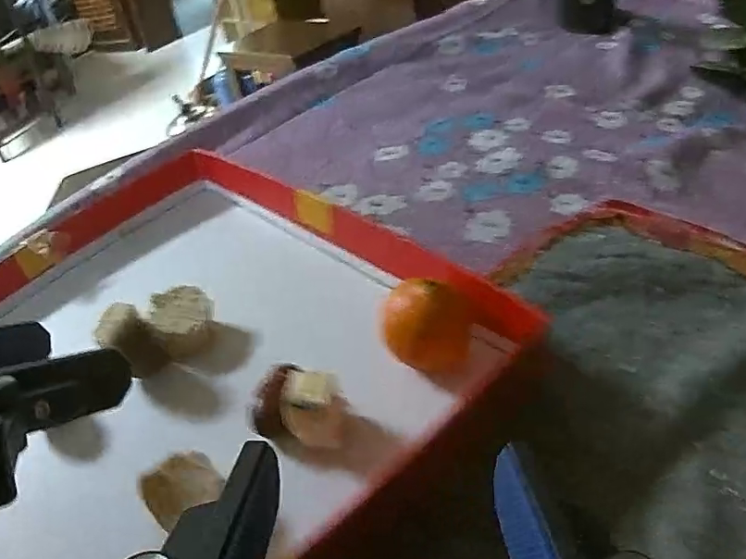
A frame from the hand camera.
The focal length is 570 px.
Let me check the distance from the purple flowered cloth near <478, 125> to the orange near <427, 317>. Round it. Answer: Best guess: 8 in.
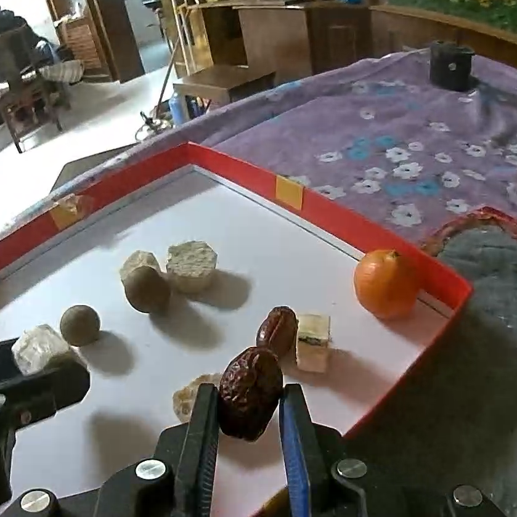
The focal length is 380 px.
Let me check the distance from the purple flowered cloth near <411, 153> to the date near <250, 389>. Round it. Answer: Best guess: 11 in.
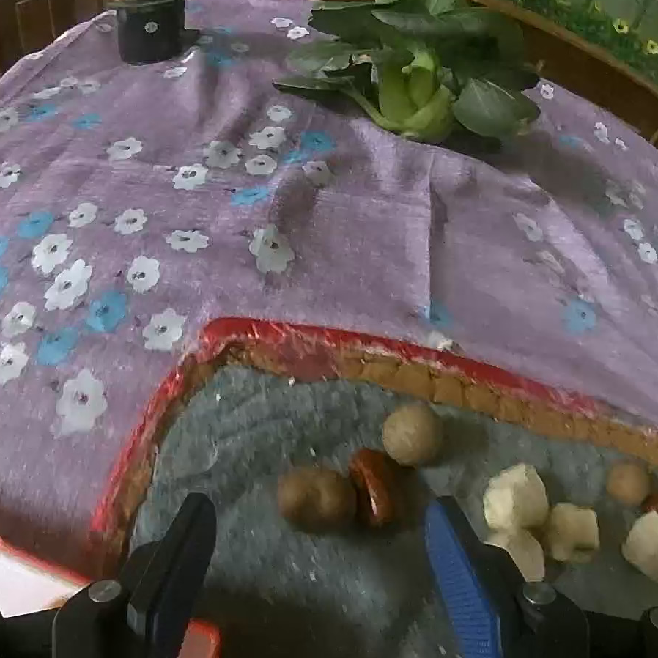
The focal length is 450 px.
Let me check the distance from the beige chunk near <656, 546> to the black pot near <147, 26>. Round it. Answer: Best guess: 19 in.
